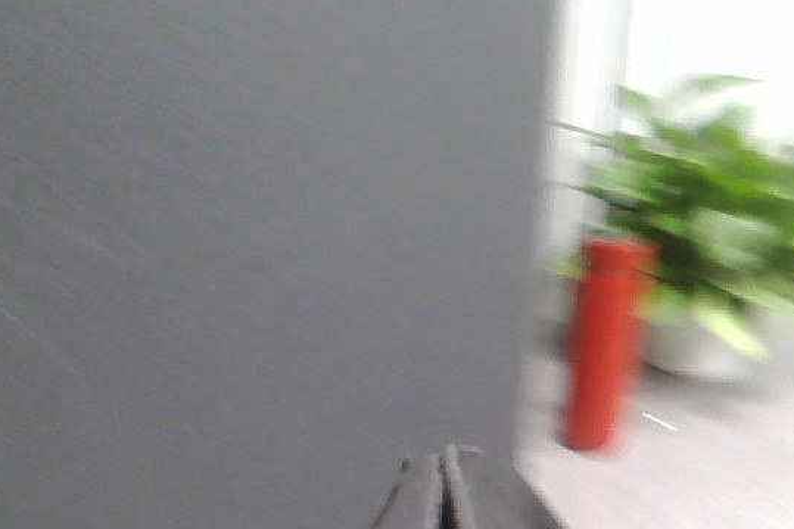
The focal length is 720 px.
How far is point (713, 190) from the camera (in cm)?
81.6
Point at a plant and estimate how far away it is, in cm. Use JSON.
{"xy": [741, 212], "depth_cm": 80.6}
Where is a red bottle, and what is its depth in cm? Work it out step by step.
Location: (607, 324)
Edges: (592, 448), (620, 239)
Span in the image = sqrt((620 - 592)^2 + (448 - 239)^2) = 211 px
Physical span ≈ 21.2 cm
Distance = focal length * physical span / span in the image = 720 * 21.2 / 211 = 72.3 cm
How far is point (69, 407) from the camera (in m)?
0.334
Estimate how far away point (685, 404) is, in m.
0.844
